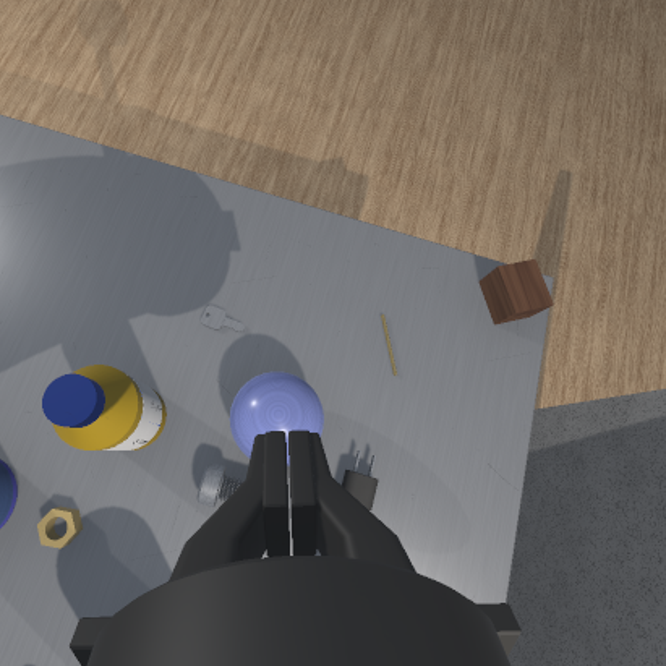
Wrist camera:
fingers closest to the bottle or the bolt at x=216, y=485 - the bottle
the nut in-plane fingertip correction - left 17.8 cm and down 17.7 cm
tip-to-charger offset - right 6.2 cm, down 15.1 cm and forward 11.7 cm
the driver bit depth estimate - 36.2 cm
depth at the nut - 31.0 cm
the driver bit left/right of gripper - right
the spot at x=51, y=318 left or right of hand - left
